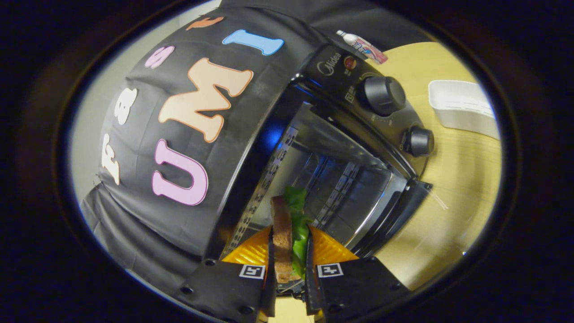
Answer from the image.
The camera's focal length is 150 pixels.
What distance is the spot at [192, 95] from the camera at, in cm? Close to 42.4 centimetres.
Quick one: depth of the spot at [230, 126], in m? 0.504 metres or so.
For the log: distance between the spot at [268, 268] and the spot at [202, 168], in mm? Around 559 millimetres, point to point.
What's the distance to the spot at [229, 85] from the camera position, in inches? About 18.0 inches.
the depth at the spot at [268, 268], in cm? The depth is 6.6 centimetres.
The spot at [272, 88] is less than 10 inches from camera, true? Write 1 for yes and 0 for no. 0
